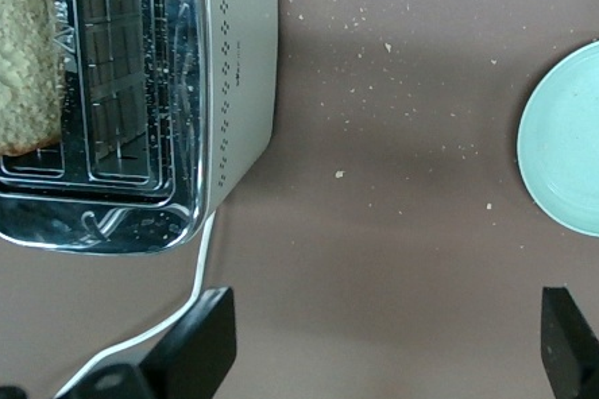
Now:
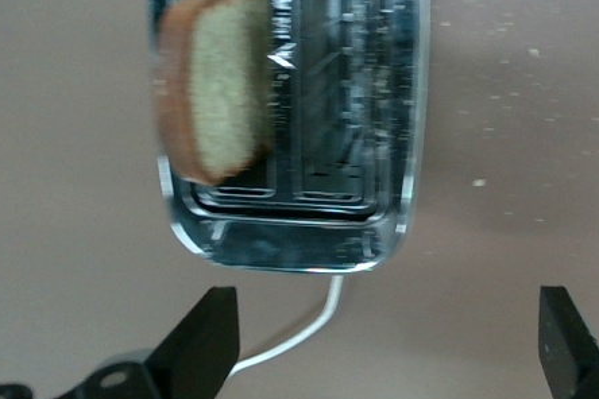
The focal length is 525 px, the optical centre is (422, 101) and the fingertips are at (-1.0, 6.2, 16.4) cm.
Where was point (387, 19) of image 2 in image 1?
[164, 7]
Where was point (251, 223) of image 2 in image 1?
[41, 202]
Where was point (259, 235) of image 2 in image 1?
[51, 214]
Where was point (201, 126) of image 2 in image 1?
out of view
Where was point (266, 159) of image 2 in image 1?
[59, 141]
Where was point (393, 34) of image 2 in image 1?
[169, 21]
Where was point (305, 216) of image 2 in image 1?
[99, 197]
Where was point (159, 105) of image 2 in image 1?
out of view
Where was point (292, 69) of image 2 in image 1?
[71, 52]
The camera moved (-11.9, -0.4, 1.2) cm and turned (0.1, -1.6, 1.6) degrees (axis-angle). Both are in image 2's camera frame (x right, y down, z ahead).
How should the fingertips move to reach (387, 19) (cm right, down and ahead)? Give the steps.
In image 1: (164, 7)
Lens distortion: small
Without the rotation = (164, 7) rotated by (-0.1, 1.6, -1.6) degrees = (180, 16)
Shift in x = 180 - 387 = -207 px
Pixels from centre = 180 - 422 = -242 px
Depth = (focal length × move right - pixels from centre × move ahead) / shift = (525 × (-11.9) - (-242) × 1.2) / (-207) = (-6247.5 - (-290.4)) / (-207) = -5957.1 / (-207) = 28.8 cm
Right of the camera = (x - centre x) × depth / focal length = (387 - 422) × 28.8 / 525 = -1.9 cm
Down from the camera = (y - centre y) × depth / focal length = (19 - 101) × 28.8 / 525 = -4.5 cm
Offset = (right, down, depth) - fingertips = (-1.9, -4.5, 28.8) - (-1.0, 6.2, 16.4) = (-0.9, -10.7, 12.4) cm
Between the fingers? no
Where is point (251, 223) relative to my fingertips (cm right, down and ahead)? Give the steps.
In image 1: (41, 202)
Lens distortion: small
Without the rotation = (41, 202) rotated by (-0.1, 1.6, -1.6) degrees = (66, 211)
Shift in x = 66 - 251 = -185 px
Pixels from centre = 66 - 422 = -356 px
Depth = (focal length × move right - pixels from centre × move ahead) / shift = (525 × (-11.9) - (-356) × 1.2) / (-185) = (-6247.5 - (-427.2)) / (-185) = -5820.3 / (-185) = 31.5 cm
Right of the camera = (x - centre x) × depth / focal length = (251 - 422) × 31.5 / 525 = -10.3 cm
Down from the camera = (y - centre y) × depth / focal length = (223 - 101) × 31.5 / 525 = 7.3 cm
Offset = (right, down, depth) - fingertips = (-10.3, 7.3, 31.5) - (-1.0, 6.2, 16.4) = (-9.3, 1.1, 15.1) cm
Between the fingers? no
